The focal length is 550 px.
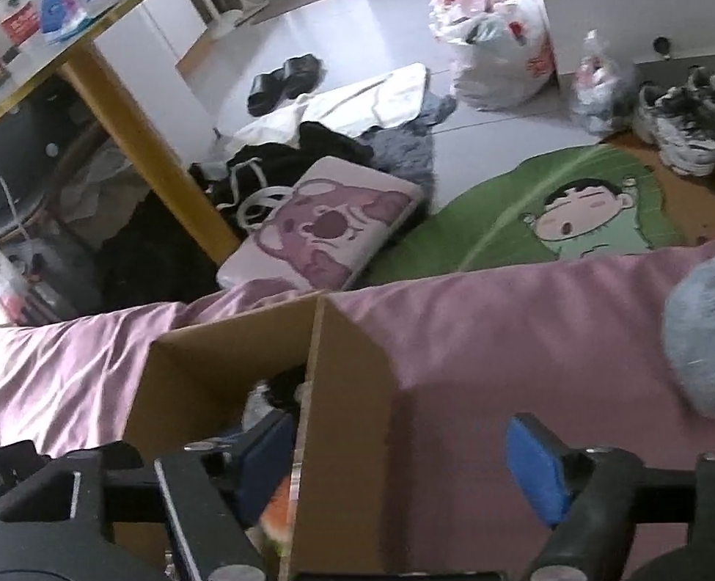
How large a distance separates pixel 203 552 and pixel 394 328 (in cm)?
32.9

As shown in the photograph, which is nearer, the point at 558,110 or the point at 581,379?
the point at 581,379

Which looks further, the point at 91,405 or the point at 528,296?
the point at 91,405

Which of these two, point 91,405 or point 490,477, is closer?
point 490,477

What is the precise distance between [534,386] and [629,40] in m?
1.066

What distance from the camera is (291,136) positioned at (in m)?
1.493

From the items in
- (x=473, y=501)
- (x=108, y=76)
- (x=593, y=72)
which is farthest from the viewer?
(x=593, y=72)

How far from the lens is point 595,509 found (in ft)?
0.230

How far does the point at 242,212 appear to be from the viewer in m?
1.217

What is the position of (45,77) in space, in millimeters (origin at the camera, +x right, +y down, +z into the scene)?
(-393, -261, 562)

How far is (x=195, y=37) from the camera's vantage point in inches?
95.64

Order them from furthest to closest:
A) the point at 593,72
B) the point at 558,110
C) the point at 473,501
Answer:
the point at 558,110, the point at 593,72, the point at 473,501

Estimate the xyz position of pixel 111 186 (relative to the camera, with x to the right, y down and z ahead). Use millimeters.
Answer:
(-716, -298, 1453)

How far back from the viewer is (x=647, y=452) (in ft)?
0.855

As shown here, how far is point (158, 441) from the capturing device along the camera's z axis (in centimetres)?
34.1

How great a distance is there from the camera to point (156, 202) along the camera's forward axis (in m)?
1.253

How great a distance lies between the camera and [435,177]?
3.859 ft

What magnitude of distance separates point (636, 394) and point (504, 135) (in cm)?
99.3

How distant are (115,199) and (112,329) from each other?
3.440ft

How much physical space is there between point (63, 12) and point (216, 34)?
2196mm

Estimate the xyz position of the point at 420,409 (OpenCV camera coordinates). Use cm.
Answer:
(4.0, 7.6, 34.3)

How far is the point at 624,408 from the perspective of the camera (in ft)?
0.923

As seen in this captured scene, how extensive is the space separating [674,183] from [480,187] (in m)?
0.399
